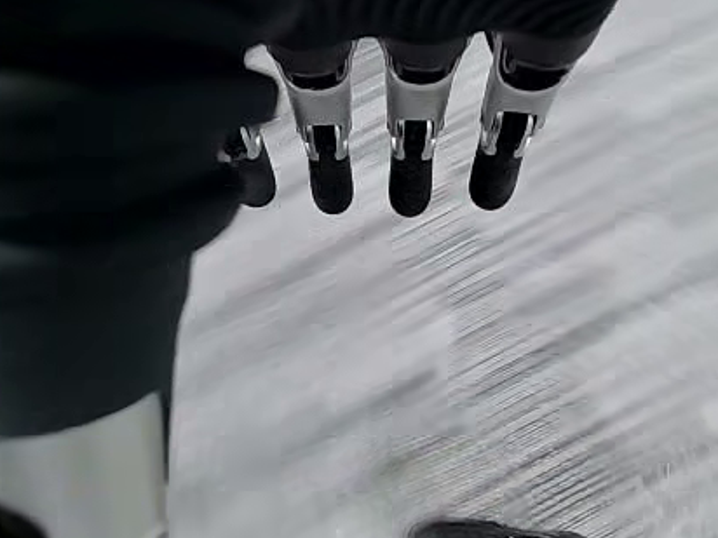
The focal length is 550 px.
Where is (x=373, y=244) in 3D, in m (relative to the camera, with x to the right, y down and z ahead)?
(0.020, -0.031, 0.715)

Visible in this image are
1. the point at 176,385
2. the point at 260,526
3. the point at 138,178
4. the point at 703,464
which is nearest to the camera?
the point at 138,178

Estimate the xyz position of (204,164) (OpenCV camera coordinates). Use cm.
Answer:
(-1.9, -1.2, 6.8)

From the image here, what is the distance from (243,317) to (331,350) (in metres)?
0.132

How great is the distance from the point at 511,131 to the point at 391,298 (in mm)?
529

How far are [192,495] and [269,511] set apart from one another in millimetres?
98

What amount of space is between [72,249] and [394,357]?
600mm

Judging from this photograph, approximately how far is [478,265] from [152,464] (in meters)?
0.619

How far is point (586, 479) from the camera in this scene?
543 millimetres

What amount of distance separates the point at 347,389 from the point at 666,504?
349 millimetres

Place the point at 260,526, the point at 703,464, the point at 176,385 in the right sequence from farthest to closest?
the point at 176,385
the point at 260,526
the point at 703,464

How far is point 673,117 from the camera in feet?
2.283

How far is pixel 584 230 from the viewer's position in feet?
2.156

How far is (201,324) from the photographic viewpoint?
2.373ft

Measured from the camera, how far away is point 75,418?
6.5 cm

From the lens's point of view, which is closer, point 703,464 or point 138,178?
point 138,178

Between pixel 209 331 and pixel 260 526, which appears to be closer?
pixel 260 526

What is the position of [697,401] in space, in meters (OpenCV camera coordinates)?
(0.347, 0.136, 0.551)

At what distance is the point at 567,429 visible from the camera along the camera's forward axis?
568 millimetres

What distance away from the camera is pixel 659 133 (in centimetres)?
69.0

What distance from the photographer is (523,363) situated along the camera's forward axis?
23.89 inches

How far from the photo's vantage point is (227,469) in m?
0.629

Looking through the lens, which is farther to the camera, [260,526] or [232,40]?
[260,526]
